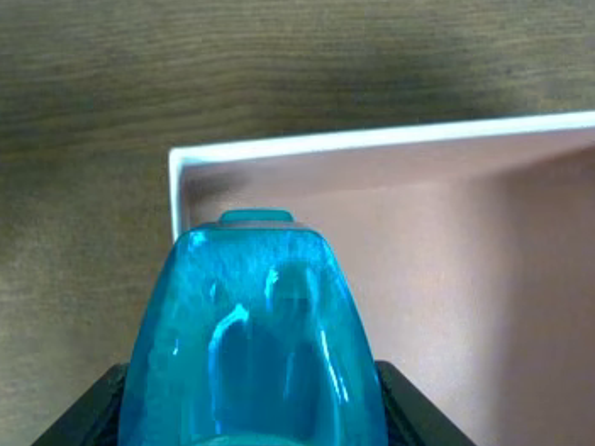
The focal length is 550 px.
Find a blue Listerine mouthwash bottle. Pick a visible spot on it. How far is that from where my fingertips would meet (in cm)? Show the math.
Where the fingertips would meet: pixel (252, 393), depth ≈ 9.5 cm
Blue Listerine mouthwash bottle: pixel (253, 406), depth ≈ 7.6 cm
Ahead = object depth − fingertip depth = 7.6 − 9.5 = -1.9 cm
Right of the fingertips ≈ 0.0 cm
Down from the fingertips ≈ -0.5 cm
Distance = √(ahead² + right² + down²) = √((-1.9)² + 0.0² + (-0.5)²) = 2.0 cm
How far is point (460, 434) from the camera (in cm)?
6.6
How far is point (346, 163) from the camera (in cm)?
19.6
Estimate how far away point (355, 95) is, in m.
0.268
